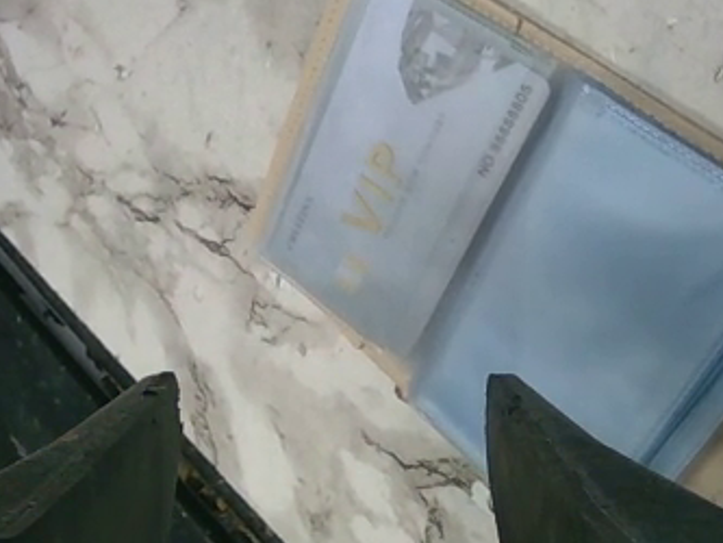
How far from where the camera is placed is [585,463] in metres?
0.098

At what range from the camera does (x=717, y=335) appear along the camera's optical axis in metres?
0.171

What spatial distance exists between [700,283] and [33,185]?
31.4 cm

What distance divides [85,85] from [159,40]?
0.185 feet

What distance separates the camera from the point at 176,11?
0.299 metres

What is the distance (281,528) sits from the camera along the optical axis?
0.969 ft

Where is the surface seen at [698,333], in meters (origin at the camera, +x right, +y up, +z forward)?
(0.069, -0.013, 0.173)

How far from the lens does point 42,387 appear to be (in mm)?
409

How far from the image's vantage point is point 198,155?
301 mm

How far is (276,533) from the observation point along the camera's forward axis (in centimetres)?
29.6

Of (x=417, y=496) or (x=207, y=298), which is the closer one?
(x=417, y=496)

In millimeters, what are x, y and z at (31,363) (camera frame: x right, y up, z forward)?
(-162, -45, 415)

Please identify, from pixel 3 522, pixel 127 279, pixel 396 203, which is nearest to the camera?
pixel 3 522

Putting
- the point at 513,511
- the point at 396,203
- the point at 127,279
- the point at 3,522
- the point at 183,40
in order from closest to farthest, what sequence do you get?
1. the point at 3,522
2. the point at 513,511
3. the point at 396,203
4. the point at 183,40
5. the point at 127,279

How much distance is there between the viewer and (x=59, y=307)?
15.43 inches

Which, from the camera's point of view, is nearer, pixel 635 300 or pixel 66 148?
pixel 635 300

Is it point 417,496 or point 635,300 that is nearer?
point 635,300

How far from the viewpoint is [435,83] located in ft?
0.692

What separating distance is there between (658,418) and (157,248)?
0.206m

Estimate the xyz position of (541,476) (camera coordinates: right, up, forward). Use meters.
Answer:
(0.021, -0.023, 0.097)

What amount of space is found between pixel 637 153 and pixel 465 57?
5.0cm

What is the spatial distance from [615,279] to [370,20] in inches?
3.57

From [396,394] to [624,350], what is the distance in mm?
81
